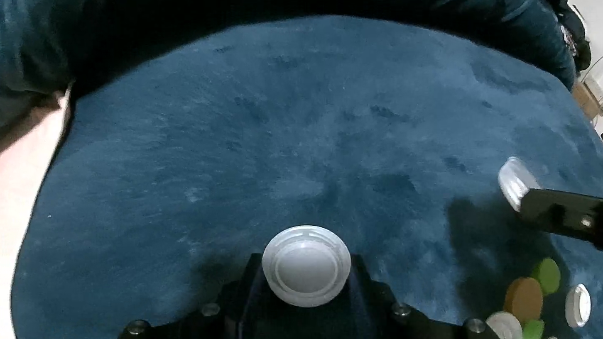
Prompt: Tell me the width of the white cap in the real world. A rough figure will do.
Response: Around 4cm.

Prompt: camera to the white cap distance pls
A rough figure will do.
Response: Around 12cm.

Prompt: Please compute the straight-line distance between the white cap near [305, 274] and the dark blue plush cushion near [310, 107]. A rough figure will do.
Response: Around 14cm.

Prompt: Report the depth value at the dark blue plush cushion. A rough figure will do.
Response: Around 20cm.

